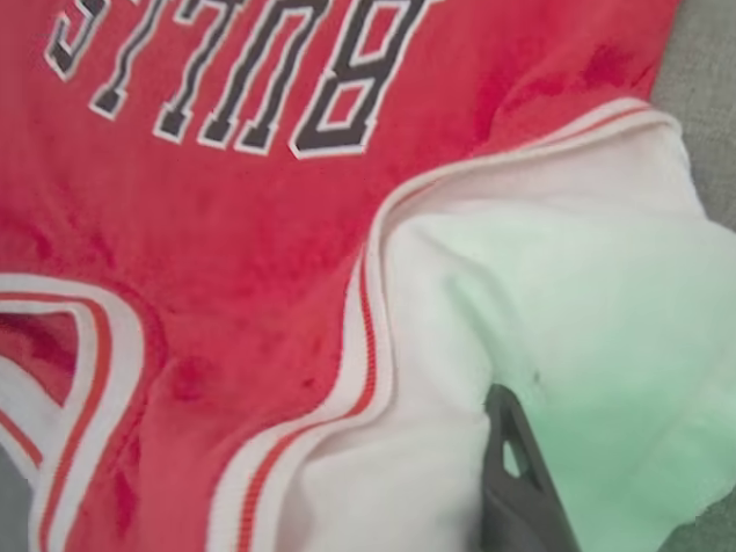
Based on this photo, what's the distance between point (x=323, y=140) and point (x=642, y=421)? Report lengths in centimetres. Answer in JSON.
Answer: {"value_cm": 12.7}
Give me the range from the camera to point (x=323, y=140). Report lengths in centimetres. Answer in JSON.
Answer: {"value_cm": 18.6}
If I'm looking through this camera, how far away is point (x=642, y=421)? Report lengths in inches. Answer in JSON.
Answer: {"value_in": 4.0}
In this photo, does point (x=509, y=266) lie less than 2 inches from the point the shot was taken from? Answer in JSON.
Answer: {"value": false}
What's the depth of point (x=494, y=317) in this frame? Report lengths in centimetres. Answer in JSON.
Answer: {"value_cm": 10.5}
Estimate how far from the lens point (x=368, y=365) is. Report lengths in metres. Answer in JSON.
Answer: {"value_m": 0.103}
